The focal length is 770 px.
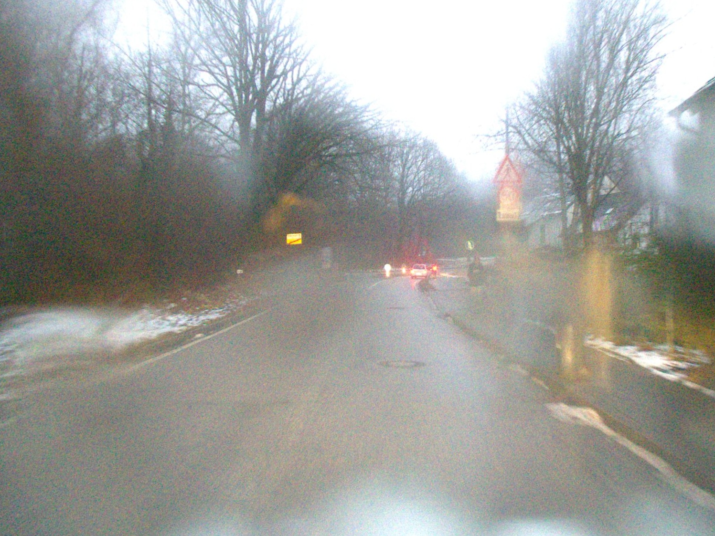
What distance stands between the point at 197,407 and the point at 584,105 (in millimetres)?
20695

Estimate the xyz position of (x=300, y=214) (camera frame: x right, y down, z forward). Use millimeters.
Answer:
(-3305, -2942, 44844)

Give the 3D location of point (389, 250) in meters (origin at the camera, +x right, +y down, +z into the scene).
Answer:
(3.23, -1.68, 78.85)

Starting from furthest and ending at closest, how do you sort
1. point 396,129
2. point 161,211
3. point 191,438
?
1. point 396,129
2. point 161,211
3. point 191,438

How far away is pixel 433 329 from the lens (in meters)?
18.5

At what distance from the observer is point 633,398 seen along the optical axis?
812 cm

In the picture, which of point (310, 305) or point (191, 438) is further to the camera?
point (310, 305)

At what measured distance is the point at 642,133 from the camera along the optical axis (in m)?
23.2

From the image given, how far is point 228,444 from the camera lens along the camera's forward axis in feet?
22.8

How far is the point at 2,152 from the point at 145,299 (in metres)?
9.05

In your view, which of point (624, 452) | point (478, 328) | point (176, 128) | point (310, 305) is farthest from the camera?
point (310, 305)

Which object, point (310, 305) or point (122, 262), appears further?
point (310, 305)

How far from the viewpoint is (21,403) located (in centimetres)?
855

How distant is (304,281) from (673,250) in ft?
121

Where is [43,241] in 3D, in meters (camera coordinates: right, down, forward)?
(-7.96, -0.66, 20.03)

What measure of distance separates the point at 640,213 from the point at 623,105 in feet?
11.1

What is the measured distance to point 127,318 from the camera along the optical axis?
801 inches

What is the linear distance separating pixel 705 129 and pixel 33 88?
1429 cm

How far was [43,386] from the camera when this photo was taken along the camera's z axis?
9547 millimetres

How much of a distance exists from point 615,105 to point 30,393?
786 inches

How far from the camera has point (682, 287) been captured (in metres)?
8.75

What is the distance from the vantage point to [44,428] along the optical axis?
7611 mm
